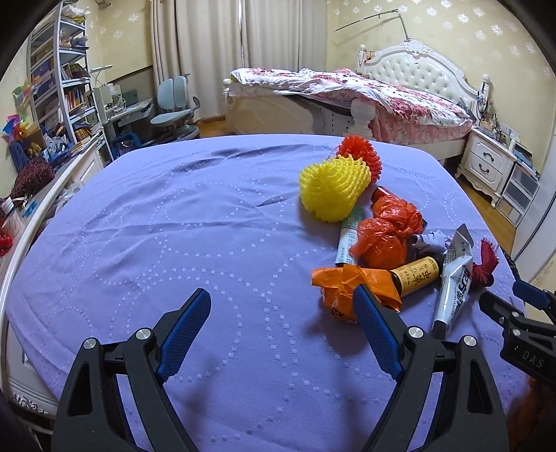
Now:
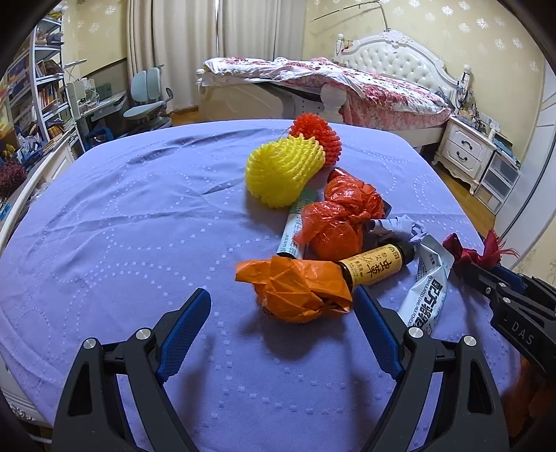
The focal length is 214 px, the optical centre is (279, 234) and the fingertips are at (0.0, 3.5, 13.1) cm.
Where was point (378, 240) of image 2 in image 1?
[418, 252]
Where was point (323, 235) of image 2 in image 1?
[376, 248]
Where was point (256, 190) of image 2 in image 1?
[312, 205]
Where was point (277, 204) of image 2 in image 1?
[330, 219]
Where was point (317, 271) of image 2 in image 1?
[376, 277]
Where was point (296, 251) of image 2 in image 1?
[352, 261]
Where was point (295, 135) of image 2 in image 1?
[344, 155]
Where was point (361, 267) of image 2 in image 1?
[408, 276]
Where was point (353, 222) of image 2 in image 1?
[400, 236]
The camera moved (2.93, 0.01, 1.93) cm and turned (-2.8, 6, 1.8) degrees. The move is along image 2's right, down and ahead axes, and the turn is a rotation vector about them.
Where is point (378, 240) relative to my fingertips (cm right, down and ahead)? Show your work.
Match in image 1: (418, 252)
Lens distortion: too large to triangulate
Depth by eye ≈ 15.2 cm
Right of the camera ≈ 7.7 cm
Down from the camera ≈ 0.5 cm
Offset = (right, down, depth) - fingertips = (7.7, 0.5, 15.2) - (0.0, 3.5, 13.1) = (7.7, -3.0, 2.1) cm
Between the fingers? no
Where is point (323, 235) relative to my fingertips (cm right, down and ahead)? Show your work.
Match in image 1: (376, 248)
Lens distortion: too large to triangulate
Depth by eye ≈ 14.5 cm
Right of the camera = (x - centre x) · depth / focal length = (323 - 279) · 14.5 / 214 = 3.0 cm
Down from the camera = (y - centre y) · depth / focal length = (235 - 234) · 14.5 / 214 = 0.1 cm
Offset = (right, down, depth) - fingertips = (3.0, 0.1, 14.5) - (0.0, 3.5, 13.1) = (3.0, -3.4, 1.4) cm
Between the fingers? no
